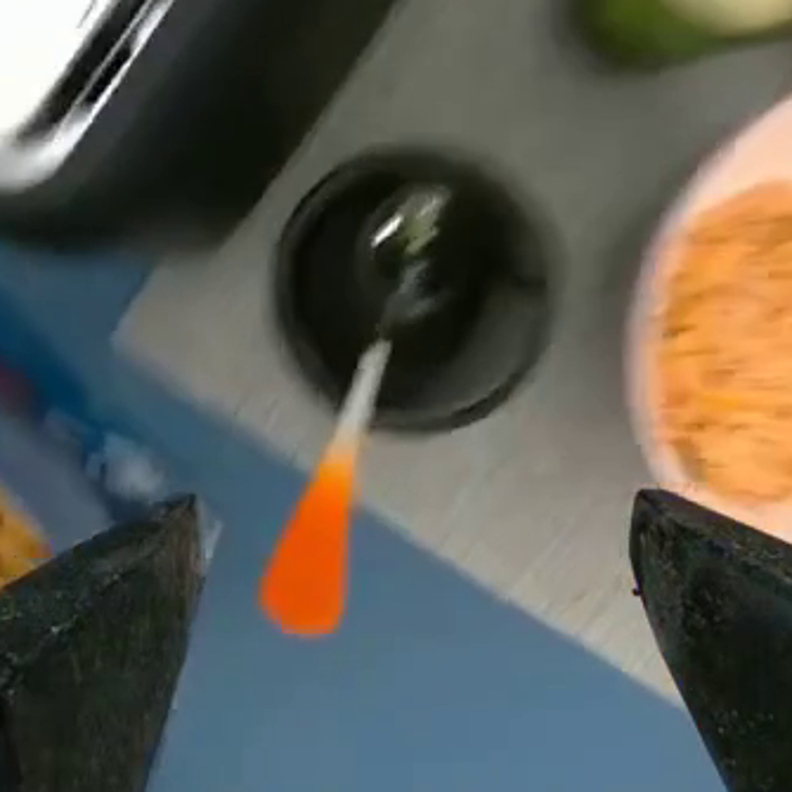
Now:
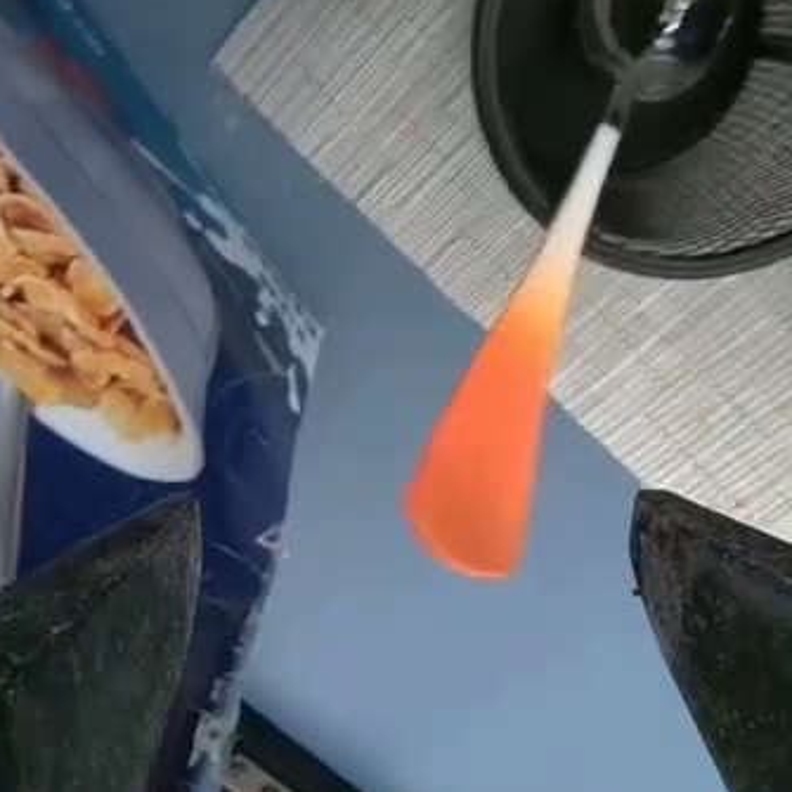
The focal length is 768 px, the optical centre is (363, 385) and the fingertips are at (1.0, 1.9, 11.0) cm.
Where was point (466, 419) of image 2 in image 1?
[299, 536]
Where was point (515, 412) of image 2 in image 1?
[330, 523]
